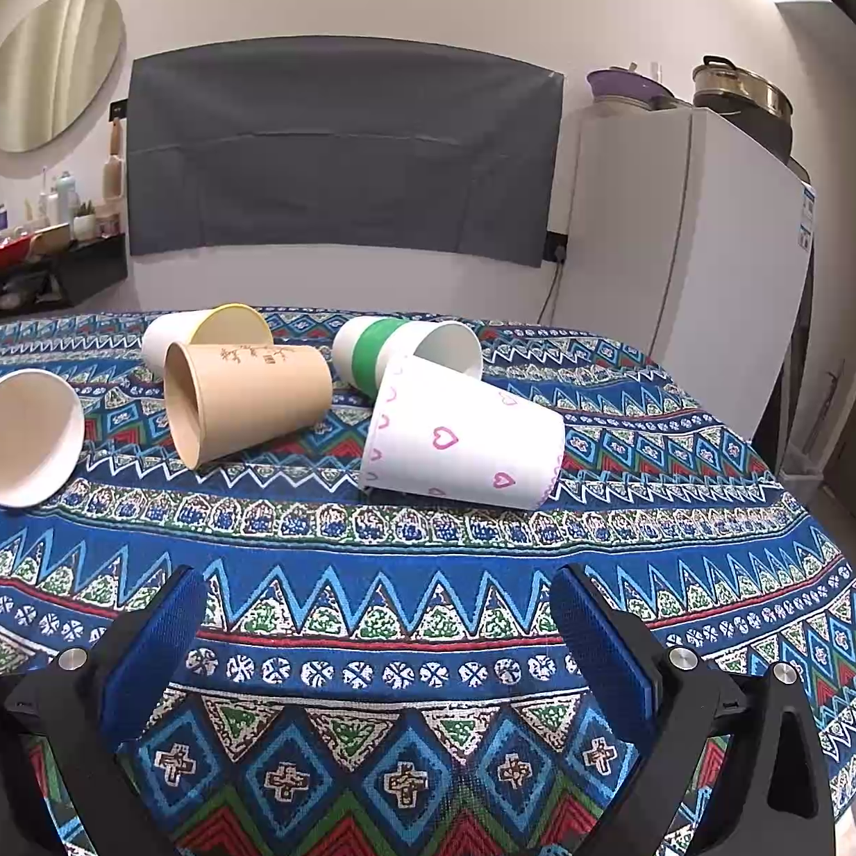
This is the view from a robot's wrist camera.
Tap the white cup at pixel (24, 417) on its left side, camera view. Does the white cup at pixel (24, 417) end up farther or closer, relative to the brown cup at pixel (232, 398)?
Closer
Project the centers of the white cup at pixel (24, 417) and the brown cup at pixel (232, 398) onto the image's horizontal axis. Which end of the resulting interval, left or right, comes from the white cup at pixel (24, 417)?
Left
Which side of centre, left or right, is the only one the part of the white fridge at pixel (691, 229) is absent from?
Left
